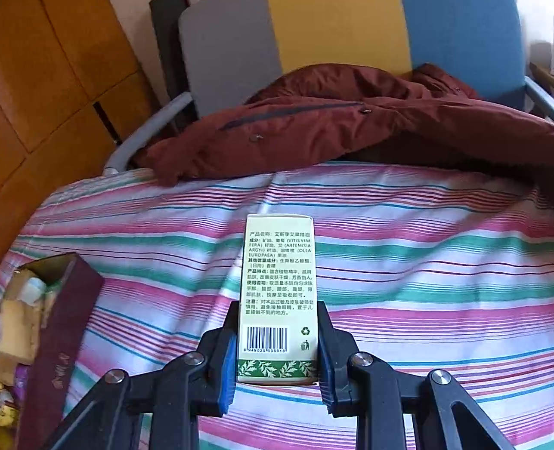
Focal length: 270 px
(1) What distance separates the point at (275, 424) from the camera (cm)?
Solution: 13.4 centimeters
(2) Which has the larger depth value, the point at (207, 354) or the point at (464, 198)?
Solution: the point at (464, 198)
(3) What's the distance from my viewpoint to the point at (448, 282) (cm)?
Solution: 16.6 centimeters
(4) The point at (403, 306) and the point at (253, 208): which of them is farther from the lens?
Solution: the point at (253, 208)
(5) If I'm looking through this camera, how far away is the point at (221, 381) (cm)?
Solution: 6.9 centimeters
